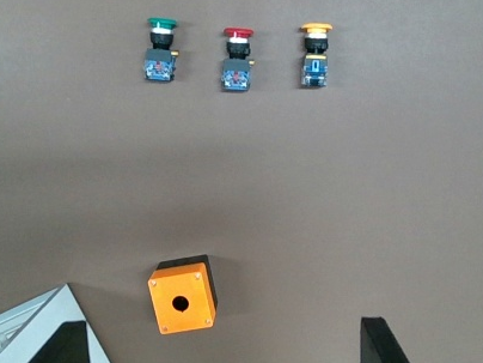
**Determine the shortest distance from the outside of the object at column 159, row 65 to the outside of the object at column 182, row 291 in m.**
About 0.24 m

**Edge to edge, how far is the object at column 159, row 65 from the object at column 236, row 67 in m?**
About 0.06 m

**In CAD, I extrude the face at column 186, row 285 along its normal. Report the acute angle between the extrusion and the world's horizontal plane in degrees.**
About 86 deg

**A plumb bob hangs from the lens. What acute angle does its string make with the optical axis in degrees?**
About 13 deg

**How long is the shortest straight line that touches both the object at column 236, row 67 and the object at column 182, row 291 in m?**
About 0.23 m

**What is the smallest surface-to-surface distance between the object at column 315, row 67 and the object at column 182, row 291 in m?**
About 0.26 m

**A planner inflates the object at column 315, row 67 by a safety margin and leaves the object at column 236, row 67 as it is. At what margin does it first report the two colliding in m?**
About 0.06 m

